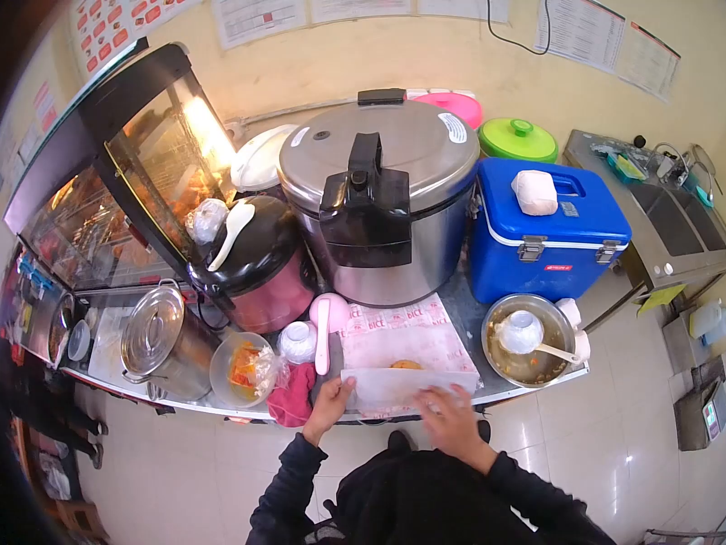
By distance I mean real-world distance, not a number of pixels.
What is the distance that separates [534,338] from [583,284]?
0.593 feet

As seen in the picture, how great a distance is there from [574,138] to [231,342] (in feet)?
4.85

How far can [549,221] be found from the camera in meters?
0.40

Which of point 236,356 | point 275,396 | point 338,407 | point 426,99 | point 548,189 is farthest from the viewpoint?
point 426,99

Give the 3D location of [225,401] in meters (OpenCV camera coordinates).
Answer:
(-0.330, 0.292, 0.545)

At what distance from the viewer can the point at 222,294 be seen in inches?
19.31

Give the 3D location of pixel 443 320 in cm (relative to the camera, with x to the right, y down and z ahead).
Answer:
(18.1, 11.1, 61.3)

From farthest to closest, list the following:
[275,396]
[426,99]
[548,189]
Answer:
[426,99], [275,396], [548,189]

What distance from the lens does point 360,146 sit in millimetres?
343

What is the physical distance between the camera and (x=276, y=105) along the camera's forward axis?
2.761 ft

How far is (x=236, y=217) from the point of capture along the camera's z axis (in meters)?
0.50

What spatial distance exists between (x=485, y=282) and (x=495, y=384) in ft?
0.74

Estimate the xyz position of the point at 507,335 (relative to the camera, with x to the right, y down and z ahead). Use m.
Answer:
(0.297, 0.133, 0.515)

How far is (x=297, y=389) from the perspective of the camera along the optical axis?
0.50m

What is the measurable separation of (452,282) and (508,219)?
277mm

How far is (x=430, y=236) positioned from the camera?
54.3cm

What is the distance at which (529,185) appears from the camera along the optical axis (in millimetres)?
378

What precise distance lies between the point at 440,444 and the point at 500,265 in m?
0.34

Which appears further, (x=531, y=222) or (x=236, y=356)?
(x=236, y=356)

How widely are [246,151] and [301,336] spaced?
0.54m

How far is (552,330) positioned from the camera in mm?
522

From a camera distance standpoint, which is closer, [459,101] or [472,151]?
[472,151]

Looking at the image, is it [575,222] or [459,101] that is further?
[459,101]
